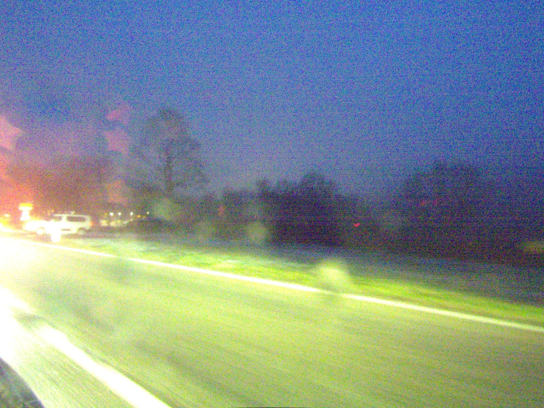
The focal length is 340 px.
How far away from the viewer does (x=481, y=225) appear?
15.8 metres

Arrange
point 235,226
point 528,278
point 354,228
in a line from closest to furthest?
point 528,278
point 354,228
point 235,226

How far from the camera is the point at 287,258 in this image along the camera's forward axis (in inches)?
510

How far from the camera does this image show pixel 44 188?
4367 cm

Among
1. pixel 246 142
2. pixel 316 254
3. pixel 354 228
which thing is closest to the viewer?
pixel 246 142

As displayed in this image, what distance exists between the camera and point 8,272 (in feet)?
27.2

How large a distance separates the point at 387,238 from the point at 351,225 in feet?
15.9

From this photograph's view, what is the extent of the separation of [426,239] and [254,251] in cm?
1131

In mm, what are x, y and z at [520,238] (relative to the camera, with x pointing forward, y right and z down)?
(14336, 10531, 1443)

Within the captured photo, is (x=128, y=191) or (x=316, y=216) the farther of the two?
(x=128, y=191)

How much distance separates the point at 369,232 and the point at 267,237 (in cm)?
904

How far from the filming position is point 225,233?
30770mm

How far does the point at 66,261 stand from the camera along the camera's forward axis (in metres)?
10.2

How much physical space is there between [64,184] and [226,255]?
121 ft

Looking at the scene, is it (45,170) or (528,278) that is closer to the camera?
(528,278)

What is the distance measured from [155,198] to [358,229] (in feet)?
118

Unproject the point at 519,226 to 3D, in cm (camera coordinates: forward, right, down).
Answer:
(1428, 1046, 95)

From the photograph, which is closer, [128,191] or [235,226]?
[235,226]

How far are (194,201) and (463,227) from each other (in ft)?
129

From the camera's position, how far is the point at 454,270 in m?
11.1

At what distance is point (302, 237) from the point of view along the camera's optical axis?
1010 inches

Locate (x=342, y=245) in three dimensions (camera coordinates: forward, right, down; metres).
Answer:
(21.99, 4.62, 2.63)

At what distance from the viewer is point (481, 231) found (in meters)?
15.6
